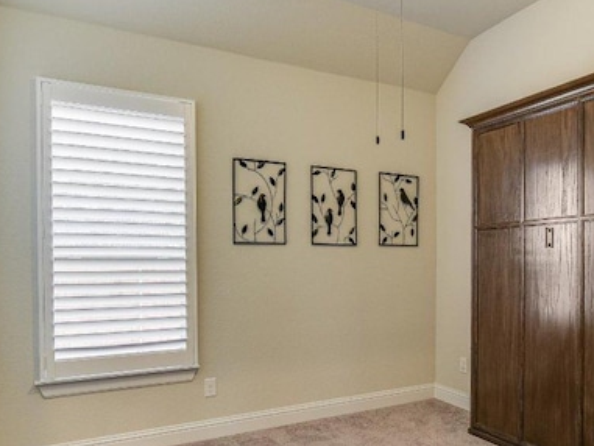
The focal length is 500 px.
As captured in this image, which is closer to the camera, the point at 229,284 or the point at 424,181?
the point at 229,284

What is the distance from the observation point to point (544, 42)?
3471 mm

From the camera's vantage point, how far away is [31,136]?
3189mm

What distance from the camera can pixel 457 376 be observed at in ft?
13.4

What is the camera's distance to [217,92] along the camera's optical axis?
371cm

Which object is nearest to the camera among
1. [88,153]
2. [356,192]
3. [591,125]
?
[591,125]

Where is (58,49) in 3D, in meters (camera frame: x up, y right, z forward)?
(1.06, -1.45, 3.29)

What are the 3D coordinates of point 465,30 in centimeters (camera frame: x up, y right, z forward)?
(155, 137, 401)

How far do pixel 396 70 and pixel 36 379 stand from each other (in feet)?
11.4

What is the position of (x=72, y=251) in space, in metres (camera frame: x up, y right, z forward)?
(-0.19, -1.36, 3.19)

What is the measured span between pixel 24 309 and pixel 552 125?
11.1 feet

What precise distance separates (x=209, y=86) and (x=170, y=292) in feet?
4.87

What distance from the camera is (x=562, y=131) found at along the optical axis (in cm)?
288

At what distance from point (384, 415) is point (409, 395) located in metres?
0.43

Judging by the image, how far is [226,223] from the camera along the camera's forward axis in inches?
144

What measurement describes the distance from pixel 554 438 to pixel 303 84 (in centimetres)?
305

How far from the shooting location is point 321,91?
4.07 m

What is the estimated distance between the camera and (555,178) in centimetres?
290

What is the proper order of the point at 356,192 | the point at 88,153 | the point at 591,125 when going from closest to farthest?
the point at 591,125
the point at 88,153
the point at 356,192

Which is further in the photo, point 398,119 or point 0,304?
point 398,119

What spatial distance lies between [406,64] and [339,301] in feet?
6.72

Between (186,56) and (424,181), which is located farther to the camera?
(424,181)

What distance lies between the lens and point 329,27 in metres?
3.75
